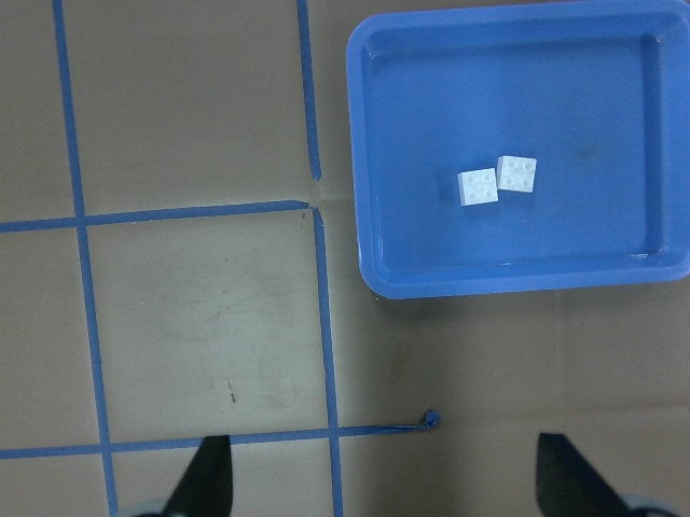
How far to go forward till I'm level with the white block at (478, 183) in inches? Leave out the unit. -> 13.3
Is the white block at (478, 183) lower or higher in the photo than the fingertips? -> higher
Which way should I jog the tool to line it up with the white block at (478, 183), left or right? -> right
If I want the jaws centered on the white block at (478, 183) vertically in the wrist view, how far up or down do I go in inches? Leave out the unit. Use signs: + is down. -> -3.7
